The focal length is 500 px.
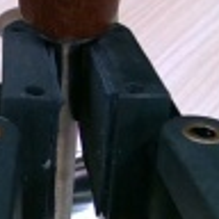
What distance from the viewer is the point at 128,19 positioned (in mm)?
499

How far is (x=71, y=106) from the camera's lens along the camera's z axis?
0.10m

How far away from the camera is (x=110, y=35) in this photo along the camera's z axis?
0.10 meters

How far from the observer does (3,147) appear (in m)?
0.07

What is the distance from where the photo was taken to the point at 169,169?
0.252 ft

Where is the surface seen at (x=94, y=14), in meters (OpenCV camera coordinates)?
(-0.003, -0.018, 0.094)

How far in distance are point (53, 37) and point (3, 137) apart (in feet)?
0.10

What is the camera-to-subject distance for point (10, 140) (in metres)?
0.07

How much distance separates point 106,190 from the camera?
3.49 inches

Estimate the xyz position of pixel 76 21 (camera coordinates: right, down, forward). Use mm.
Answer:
(-6, -17, 94)

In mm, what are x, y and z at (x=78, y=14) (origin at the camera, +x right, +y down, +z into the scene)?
(-6, -18, 93)

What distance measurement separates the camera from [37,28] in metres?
0.10

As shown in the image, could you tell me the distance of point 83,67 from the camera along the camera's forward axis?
99mm

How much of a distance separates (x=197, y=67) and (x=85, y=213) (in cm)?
17.2

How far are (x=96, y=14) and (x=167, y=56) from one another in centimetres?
38.0

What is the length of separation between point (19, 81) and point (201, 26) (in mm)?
426
